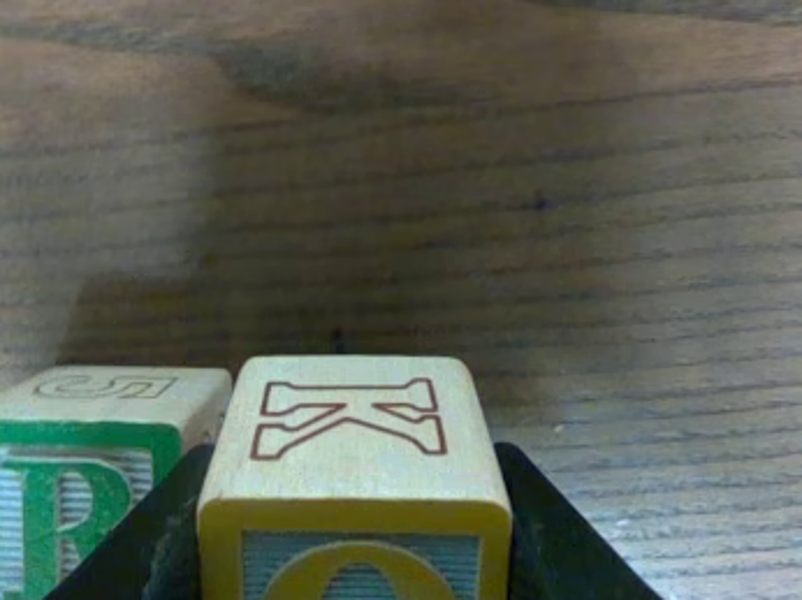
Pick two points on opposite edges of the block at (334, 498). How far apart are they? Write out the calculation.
True size ~ 2.9 cm
Edge pixels: (200, 498), (506, 498)
Size in the image = 506 - 200 = 306 px
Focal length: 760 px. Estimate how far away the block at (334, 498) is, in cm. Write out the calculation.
Depth = focal length * true size / size in the image = 760 * 2.9 / 306 = 7.2 cm
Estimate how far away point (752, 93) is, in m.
0.117
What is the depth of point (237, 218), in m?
0.121
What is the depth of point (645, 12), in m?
0.117
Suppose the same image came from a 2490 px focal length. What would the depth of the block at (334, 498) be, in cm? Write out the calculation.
Depth = focal length * true size / size in the image = 2490 * 2.9 / 306 = 23.6 cm
